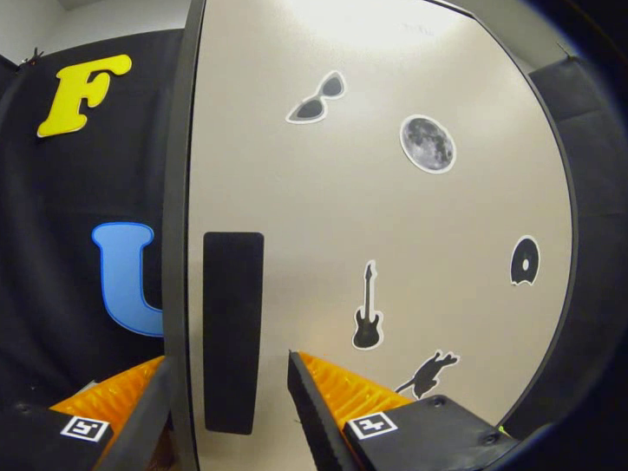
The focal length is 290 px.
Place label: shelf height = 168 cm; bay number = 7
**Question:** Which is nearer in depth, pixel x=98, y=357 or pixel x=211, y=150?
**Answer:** Pixel x=211, y=150

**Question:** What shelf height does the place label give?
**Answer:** 168 cm

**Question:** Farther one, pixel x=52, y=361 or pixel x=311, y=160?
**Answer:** Pixel x=52, y=361

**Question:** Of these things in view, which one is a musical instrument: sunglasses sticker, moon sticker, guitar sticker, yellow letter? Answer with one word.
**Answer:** Guitar

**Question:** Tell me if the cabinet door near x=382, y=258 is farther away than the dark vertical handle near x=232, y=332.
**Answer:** Yes

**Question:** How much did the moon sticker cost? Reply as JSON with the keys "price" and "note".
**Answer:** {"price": null, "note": "The photo doesn't show what the sticker cost, so I can't tell."}

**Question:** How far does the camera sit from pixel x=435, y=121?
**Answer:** 0.179 m

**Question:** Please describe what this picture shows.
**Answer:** A gripper with orange fingers is in front of a pale door panel with a dark vertical handle and several stickers, next to a black cloth with a yellow letter F and a blue letter on it.

